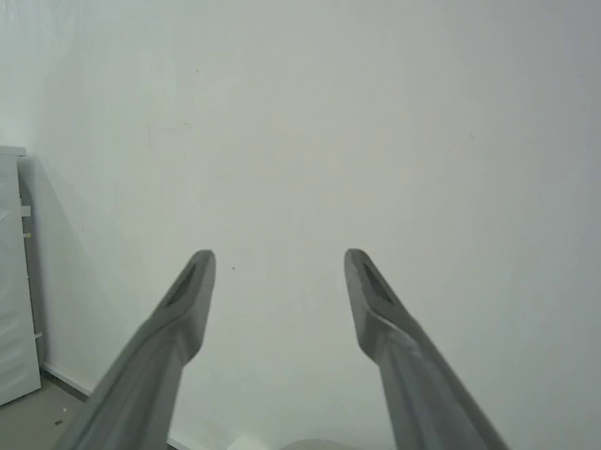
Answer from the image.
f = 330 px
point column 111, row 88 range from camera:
90.0 cm
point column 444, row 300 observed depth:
52.9 cm
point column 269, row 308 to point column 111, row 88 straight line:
74.3 cm
